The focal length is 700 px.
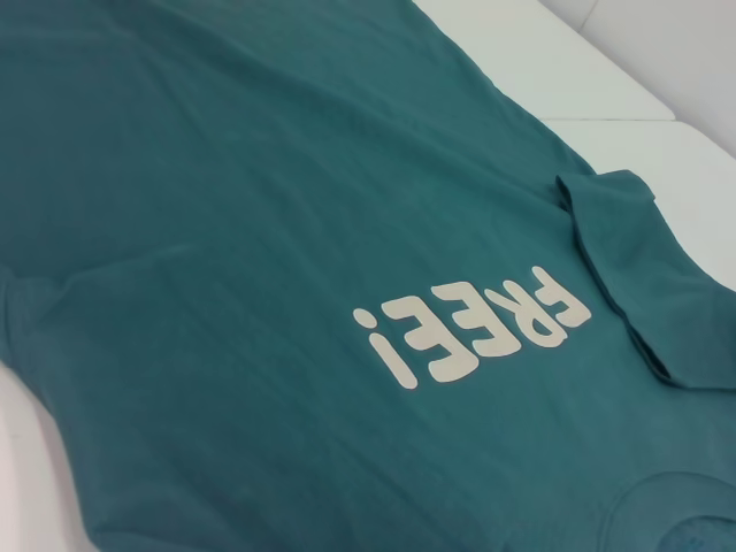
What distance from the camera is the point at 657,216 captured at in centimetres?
51.8

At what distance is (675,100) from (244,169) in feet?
2.206

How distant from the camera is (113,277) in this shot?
0.290 metres

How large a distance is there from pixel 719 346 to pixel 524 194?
0.521 ft

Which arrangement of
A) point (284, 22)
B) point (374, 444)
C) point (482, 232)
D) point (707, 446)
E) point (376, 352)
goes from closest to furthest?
point (374, 444) < point (376, 352) < point (707, 446) < point (482, 232) < point (284, 22)

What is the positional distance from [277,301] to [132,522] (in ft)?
0.413

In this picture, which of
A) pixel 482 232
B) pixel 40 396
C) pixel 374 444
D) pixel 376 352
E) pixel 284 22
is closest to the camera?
pixel 40 396

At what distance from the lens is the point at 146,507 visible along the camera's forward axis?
22.7cm

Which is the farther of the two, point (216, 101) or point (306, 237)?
point (216, 101)

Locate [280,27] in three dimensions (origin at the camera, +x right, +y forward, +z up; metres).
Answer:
(-0.062, 0.546, 0.196)

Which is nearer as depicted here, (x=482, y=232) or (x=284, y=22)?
(x=482, y=232)

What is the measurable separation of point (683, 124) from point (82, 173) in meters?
0.716

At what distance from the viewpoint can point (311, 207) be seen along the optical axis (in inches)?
15.34

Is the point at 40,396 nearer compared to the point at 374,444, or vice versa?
the point at 40,396

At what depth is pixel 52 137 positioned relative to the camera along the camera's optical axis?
0.345 meters

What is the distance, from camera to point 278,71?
0.485 metres

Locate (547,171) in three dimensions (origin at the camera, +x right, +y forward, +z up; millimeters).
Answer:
(146, 548, 84)

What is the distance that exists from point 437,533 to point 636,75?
78.8 centimetres

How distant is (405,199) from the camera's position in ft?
1.433

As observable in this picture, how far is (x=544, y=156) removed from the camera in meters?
0.566

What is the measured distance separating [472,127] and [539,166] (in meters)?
0.061

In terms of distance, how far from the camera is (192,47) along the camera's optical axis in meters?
0.465

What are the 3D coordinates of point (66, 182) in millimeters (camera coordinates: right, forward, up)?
(-136, 326, 45)
